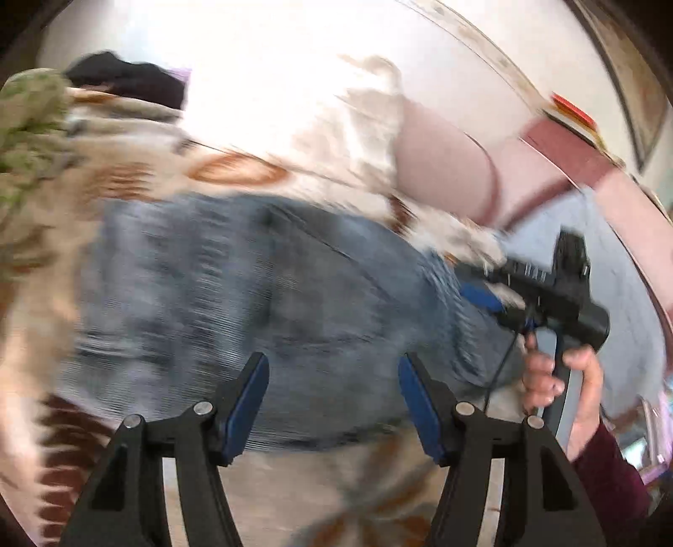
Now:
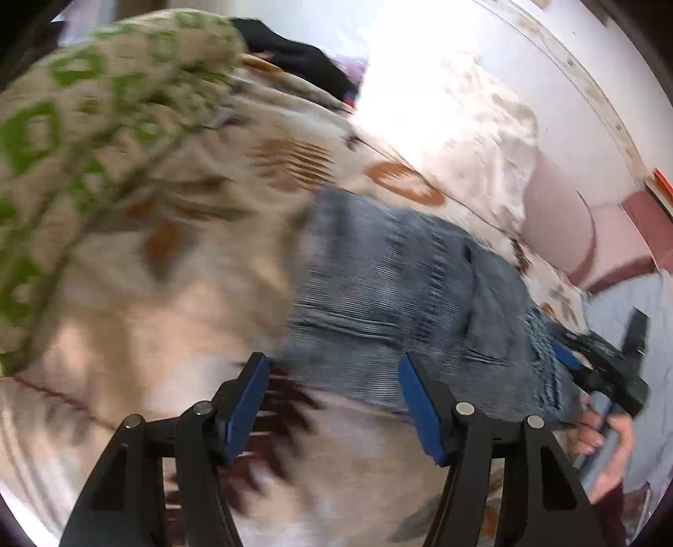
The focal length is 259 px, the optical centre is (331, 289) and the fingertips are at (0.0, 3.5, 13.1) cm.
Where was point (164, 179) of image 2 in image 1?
[6, 243]
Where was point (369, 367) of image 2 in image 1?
[129, 388]
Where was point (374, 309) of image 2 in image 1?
[131, 322]
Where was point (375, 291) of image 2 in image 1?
[134, 301]
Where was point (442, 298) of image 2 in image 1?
[220, 286]
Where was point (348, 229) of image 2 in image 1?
[115, 241]
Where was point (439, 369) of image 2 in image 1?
[240, 373]
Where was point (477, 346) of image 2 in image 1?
[301, 331]
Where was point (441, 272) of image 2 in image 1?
[218, 254]
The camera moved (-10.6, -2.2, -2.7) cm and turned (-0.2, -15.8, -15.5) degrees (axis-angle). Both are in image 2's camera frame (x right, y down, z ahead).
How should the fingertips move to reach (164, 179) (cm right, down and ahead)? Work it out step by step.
Match in image 1: (6, 243)
Lens distortion: too large to triangulate
Depth ≈ 18.9 cm
Right of the camera ≈ -15.7 cm
Down from the camera ≈ -10.3 cm
From the fingertips = (right, down, depth) - fingertips = (-15.7, -10.3, 18.9) - (0.0, 3.5, 13.1) = (-15.7, -13.8, 5.8) cm
Is that point where the fingertips would close? no
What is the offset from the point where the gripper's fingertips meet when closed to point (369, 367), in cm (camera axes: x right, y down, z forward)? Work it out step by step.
Match in image 1: (129, 388)
Lens distortion: too large to triangulate
Depth ≈ 14.8 cm
Right of the camera ≈ 2.3 cm
Down from the camera ≈ 4.7 cm
From the fingertips = (right, down, depth) - fingertips = (2.3, 4.7, 14.8) - (0.0, 3.5, 13.1) = (2.3, 1.2, 1.7) cm
Is that point where the fingertips would close? maybe
